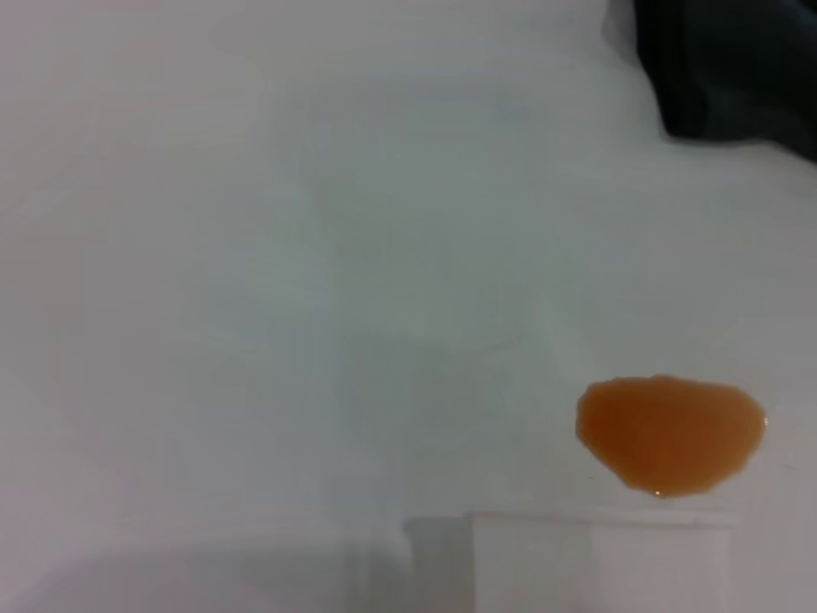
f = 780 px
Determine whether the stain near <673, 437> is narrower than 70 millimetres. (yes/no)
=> Yes.
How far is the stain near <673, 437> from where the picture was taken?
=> I'd estimate 24.4 centimetres.
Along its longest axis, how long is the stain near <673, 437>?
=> About 5.5 centimetres, I think.
